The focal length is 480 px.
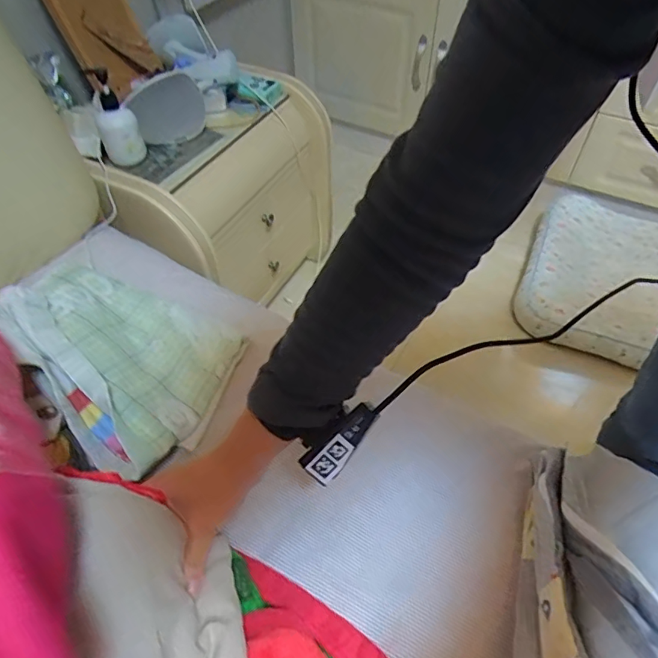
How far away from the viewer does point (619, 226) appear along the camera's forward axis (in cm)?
129.9

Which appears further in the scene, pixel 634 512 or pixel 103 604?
pixel 634 512

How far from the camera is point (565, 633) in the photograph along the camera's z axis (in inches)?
13.97

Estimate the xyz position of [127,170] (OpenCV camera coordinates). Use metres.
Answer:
(-0.353, -0.277, 0.842)

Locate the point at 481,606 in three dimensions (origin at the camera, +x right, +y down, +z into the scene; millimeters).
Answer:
(136, 248, 430)

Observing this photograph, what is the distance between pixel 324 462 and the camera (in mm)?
377

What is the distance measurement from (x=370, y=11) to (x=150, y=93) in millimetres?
1114

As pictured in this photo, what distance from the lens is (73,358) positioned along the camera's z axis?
19.41 inches

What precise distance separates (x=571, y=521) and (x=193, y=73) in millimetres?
916

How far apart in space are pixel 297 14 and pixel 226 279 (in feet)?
2.974

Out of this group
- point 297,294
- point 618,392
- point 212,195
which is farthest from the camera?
point 297,294

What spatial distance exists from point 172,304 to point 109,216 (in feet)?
0.813

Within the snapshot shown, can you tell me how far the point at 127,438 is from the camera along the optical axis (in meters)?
0.462

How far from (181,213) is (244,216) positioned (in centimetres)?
15.6

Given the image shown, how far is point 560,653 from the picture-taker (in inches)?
13.84

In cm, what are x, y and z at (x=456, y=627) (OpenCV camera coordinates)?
(11.2, 26.0, 42.1)

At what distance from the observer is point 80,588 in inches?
11.75

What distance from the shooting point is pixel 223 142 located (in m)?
0.892

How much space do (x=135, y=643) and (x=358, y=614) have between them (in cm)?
20.3

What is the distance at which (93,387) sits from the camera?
0.479 metres

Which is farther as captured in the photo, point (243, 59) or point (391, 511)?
point (243, 59)

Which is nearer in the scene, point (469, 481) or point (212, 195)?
point (469, 481)

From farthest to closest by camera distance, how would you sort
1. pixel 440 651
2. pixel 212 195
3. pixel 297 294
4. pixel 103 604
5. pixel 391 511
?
pixel 297 294 → pixel 212 195 → pixel 391 511 → pixel 440 651 → pixel 103 604
